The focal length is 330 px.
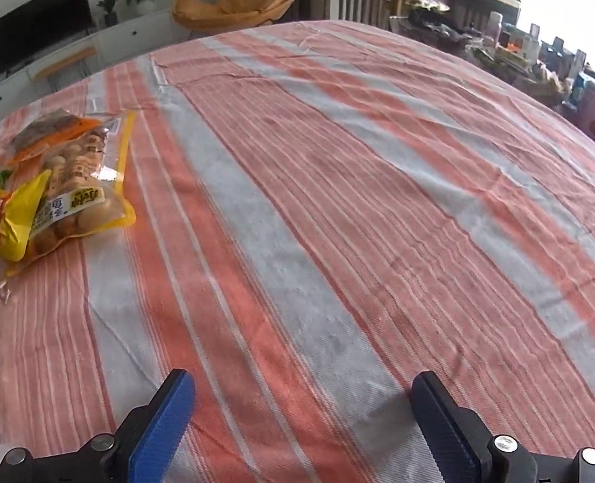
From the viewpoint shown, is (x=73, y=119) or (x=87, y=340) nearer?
(x=87, y=340)

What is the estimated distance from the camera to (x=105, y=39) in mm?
1871

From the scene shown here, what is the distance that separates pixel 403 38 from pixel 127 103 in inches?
17.81

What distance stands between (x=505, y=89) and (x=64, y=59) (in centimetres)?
269.5

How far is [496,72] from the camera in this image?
1.635ft

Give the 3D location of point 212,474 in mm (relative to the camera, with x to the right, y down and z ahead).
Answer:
(-29, 78, 90)

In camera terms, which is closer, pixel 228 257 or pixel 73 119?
pixel 228 257

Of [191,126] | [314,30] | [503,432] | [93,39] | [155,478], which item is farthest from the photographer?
[93,39]

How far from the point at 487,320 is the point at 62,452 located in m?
0.19

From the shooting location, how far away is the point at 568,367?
0.11 m

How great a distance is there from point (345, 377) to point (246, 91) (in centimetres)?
26.7

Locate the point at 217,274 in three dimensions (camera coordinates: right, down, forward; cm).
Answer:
(-3.6, 1.5, 14.7)

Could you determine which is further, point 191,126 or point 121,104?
point 121,104

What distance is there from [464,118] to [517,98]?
0.17 metres

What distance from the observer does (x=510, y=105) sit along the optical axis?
0.997 feet

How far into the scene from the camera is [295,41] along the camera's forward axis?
0.43m

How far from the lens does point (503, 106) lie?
0.30m

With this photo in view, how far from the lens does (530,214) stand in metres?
0.18

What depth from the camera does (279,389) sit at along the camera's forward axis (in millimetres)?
112

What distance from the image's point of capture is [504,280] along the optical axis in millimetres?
143

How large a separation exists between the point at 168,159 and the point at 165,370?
15.2cm

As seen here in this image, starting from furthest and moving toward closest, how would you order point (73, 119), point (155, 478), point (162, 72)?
1. point (162, 72)
2. point (73, 119)
3. point (155, 478)

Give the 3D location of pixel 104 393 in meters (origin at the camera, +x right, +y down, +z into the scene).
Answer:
(-0.079, 0.059, 0.108)
